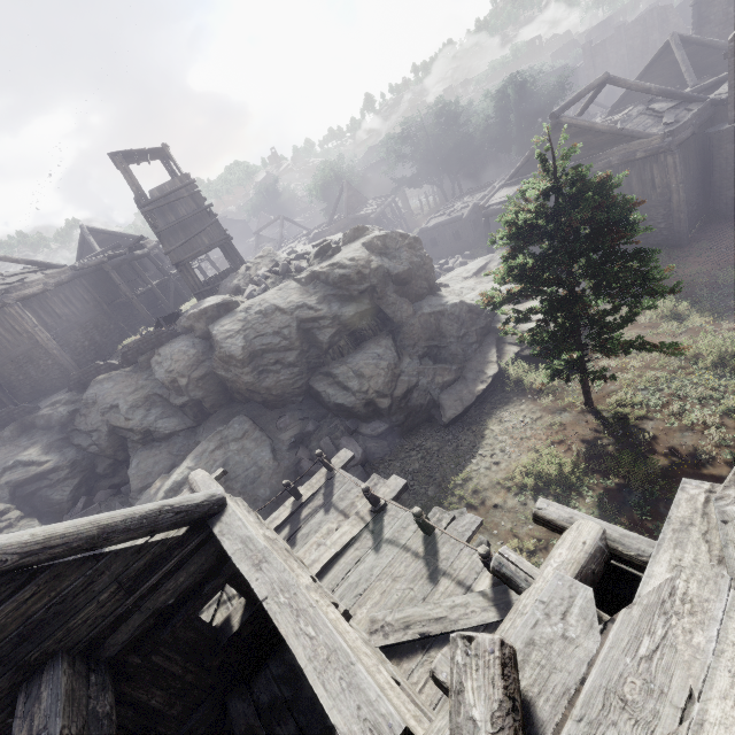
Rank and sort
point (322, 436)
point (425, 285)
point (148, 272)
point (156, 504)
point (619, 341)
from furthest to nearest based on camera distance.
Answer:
1. point (148, 272)
2. point (425, 285)
3. point (322, 436)
4. point (619, 341)
5. point (156, 504)

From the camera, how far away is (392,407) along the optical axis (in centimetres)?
1389

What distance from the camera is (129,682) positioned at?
5.30 metres

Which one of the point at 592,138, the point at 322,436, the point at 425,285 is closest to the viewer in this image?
the point at 322,436

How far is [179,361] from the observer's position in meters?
15.8

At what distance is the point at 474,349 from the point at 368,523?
9.85 meters

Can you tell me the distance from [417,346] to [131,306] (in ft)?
73.3

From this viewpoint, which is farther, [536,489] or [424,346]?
[424,346]

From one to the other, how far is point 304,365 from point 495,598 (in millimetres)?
11184

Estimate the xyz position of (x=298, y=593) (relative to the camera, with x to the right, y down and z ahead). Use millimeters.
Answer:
(-739, 2400, 3908)

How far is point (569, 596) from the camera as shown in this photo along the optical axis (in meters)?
2.96

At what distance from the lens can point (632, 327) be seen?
14.7 meters

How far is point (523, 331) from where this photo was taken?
15.4 metres

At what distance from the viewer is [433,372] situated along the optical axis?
14906 millimetres

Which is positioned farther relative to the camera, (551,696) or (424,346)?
(424,346)

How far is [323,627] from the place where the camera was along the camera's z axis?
3.44 m

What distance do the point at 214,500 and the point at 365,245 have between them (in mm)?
13673

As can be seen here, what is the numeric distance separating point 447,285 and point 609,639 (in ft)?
65.8

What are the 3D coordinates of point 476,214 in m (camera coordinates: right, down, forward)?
(9.44, -13.33, 31.95)

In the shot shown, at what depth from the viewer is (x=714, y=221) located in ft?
63.1

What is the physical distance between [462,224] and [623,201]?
23979 mm

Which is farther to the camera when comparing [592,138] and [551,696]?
[592,138]

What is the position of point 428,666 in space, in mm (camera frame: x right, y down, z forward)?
(913, 4446, 5461)
